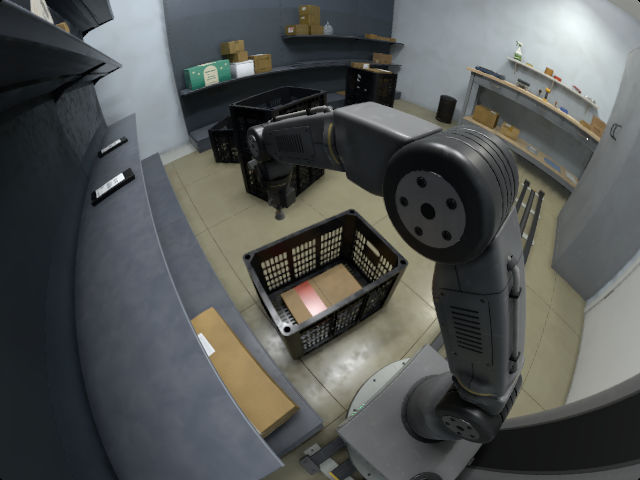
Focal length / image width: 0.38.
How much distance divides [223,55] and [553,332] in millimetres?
3428

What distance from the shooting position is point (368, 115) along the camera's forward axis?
7.63 inches

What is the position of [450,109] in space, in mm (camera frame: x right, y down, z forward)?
(1768, -1768, 2586)

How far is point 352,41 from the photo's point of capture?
2.509 metres

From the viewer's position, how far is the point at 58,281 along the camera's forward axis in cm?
30.2

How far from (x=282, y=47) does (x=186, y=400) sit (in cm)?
301.4

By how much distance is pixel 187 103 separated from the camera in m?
1.862

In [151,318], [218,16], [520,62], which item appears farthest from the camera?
[520,62]

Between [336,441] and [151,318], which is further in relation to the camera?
[336,441]

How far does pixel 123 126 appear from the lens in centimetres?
117.5

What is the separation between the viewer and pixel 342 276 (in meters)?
1.045

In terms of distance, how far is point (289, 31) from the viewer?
186.5cm

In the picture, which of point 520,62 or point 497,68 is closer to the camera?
point 520,62

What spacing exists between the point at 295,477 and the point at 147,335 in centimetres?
73.4

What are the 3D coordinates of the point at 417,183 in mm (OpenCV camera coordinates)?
(67, -39, 154)

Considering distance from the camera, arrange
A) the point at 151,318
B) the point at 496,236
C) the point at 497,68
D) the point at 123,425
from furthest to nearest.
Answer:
the point at 497,68 → the point at 151,318 → the point at 123,425 → the point at 496,236

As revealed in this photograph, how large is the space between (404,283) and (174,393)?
3.448ft

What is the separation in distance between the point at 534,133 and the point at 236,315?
3733 mm

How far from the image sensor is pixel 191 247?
1.045 m

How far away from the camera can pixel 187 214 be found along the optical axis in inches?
55.97

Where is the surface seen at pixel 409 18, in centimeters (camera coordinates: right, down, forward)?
(137.1, -339.3, 237.7)

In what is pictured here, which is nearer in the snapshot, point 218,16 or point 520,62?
point 218,16

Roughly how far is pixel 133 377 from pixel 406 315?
1011mm
